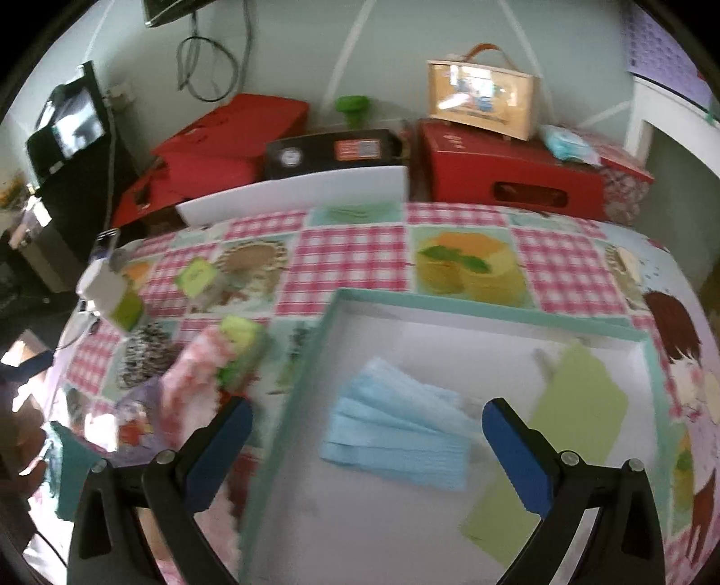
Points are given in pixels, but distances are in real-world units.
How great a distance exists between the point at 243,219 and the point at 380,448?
35.2cm

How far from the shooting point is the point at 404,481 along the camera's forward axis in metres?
0.15

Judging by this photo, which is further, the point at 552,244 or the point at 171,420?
the point at 552,244

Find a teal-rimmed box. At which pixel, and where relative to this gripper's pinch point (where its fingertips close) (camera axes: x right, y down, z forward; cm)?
[495, 311], offset (9.6, -4.1, 6.0)

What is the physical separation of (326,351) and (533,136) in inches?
21.43

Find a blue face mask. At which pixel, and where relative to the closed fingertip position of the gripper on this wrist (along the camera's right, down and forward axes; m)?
(396,437), offset (0.016, 0.030, 0.013)

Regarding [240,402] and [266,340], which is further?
[266,340]

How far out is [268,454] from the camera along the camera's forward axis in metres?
0.14

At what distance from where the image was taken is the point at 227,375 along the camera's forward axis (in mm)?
190

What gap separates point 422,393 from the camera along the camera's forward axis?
0.16m

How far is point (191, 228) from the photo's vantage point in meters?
0.37

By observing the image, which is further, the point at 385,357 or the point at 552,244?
the point at 552,244

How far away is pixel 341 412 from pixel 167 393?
13.0cm

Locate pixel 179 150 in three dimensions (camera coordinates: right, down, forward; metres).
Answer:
(-0.309, -0.278, 0.321)

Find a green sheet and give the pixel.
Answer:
(581, 396)

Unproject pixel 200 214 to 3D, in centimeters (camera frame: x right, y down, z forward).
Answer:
(-29.1, -18.1, 40.5)

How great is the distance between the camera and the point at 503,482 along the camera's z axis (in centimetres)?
13.6

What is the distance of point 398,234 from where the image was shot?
0.29 metres

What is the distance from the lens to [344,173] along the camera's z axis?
34.2 centimetres
